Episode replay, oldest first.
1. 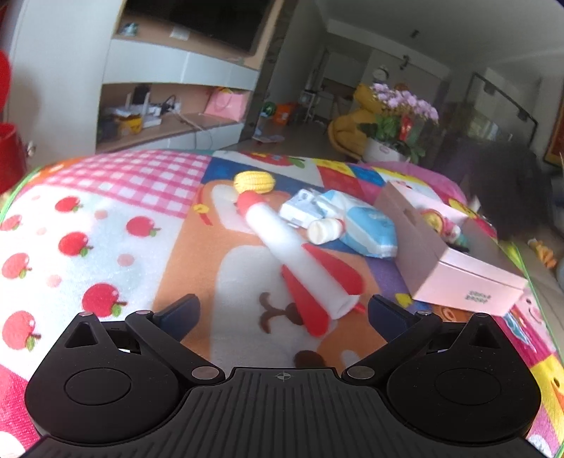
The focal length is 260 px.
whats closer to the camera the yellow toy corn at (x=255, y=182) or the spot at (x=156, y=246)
spot at (x=156, y=246)
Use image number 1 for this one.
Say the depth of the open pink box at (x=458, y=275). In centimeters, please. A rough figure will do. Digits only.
23
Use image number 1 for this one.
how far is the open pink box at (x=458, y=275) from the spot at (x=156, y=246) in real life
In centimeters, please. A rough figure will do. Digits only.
29
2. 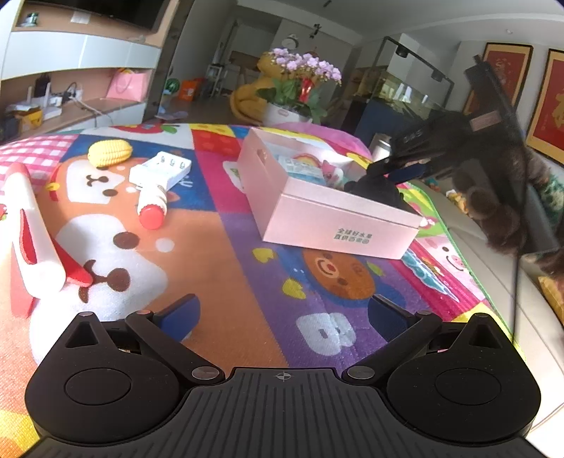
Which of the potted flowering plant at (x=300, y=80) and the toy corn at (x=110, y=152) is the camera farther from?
potted flowering plant
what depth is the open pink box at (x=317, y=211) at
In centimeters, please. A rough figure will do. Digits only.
25
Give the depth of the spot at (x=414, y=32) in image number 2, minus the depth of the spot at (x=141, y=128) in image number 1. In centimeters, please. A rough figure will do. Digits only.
138
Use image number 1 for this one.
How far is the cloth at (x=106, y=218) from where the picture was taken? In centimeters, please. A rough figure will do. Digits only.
20
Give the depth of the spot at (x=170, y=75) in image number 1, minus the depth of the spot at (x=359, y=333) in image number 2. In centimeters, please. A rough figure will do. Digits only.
94
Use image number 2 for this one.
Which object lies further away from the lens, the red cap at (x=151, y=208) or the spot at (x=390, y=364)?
red cap at (x=151, y=208)
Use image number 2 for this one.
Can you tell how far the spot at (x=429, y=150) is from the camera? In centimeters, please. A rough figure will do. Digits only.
21
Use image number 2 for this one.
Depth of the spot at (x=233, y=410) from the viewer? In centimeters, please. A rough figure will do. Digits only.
5
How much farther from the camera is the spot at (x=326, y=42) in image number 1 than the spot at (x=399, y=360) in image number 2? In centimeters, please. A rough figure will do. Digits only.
463
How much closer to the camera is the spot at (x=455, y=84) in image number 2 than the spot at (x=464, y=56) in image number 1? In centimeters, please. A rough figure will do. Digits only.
68
